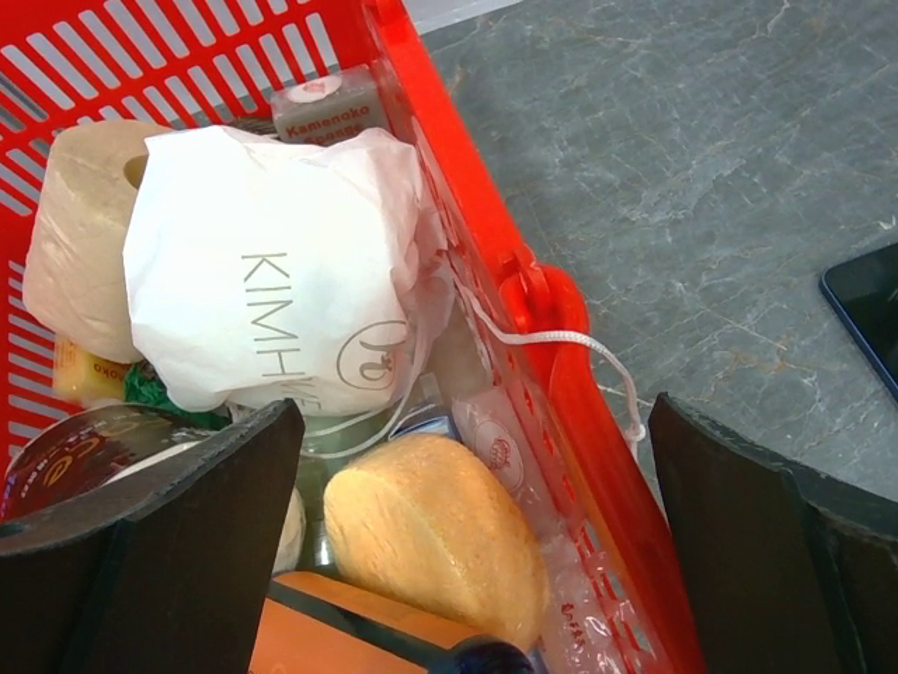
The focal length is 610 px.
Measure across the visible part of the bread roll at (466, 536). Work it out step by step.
True span ≈ 9.7 cm
Opposite edges: (328, 482), (545, 567)
Span in pixels = √((545 - 328)² + (567 - 482)²) = 233 px
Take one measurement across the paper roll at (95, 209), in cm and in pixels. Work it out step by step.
True span ≈ 13.5 cm
Opposite edges: (78, 347), (107, 120)
Span in pixels = √((107 - 78)² + (347 - 120)²) = 229 px
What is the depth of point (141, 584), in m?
0.079
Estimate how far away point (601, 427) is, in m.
0.151
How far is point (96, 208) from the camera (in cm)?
31.1
